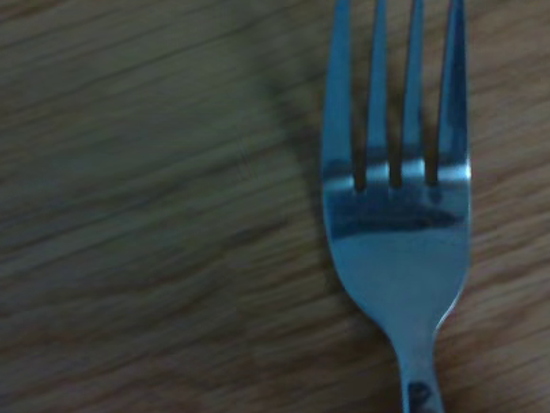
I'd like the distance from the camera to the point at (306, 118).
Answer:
15.3 cm
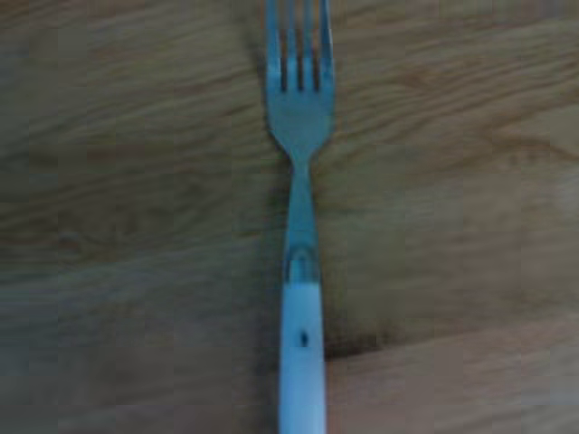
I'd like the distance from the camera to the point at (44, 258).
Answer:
21.3 cm
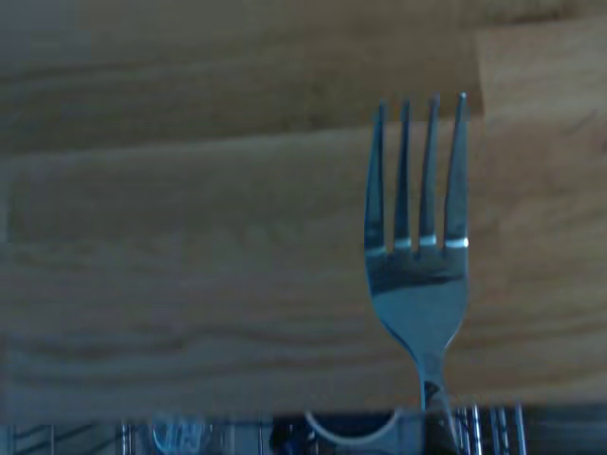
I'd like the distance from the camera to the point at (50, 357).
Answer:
28.6 cm
